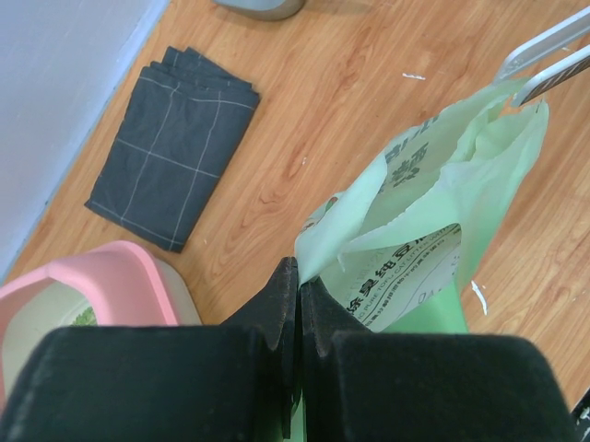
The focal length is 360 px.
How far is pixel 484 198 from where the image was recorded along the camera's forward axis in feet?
0.44

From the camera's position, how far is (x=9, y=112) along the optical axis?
0.50 m

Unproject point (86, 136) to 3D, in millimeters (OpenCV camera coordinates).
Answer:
(-353, -144, 586)

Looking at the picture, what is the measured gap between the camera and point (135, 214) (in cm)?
48.5

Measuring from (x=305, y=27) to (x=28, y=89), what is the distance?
0.40 m

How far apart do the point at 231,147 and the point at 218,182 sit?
0.160ft

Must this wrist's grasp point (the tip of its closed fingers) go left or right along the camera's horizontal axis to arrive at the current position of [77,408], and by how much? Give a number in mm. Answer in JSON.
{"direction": "left", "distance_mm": 18}

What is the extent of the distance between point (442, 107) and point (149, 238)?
39.1 centimetres

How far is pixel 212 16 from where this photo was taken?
52.4 cm

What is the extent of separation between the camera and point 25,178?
22.13 inches

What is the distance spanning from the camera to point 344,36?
1.451 ft

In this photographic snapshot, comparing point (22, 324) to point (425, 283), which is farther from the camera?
point (22, 324)

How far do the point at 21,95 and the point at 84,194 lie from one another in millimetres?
157

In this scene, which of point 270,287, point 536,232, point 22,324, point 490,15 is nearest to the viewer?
point 270,287

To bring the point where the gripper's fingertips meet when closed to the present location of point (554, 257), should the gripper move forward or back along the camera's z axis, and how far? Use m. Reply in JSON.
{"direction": "forward", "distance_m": 0.181}

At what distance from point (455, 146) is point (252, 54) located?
0.42 metres

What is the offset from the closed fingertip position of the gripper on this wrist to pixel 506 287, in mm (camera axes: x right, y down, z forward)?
(197, 42, 191)

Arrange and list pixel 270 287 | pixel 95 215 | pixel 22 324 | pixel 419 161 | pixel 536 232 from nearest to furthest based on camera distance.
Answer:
pixel 270 287
pixel 419 161
pixel 536 232
pixel 22 324
pixel 95 215

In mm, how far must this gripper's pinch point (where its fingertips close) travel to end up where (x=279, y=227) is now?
286

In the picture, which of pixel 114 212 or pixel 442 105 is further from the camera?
pixel 114 212

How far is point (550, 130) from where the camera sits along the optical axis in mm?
347

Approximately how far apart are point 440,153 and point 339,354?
12.4 centimetres

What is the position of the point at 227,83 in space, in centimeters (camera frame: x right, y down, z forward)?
(-9.5, -18.2, 46.3)

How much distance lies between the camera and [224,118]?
45.7 cm

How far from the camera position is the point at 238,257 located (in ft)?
1.47

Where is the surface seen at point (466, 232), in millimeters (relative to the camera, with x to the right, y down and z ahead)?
(60, 3, 130)

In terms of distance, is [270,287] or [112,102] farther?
[112,102]
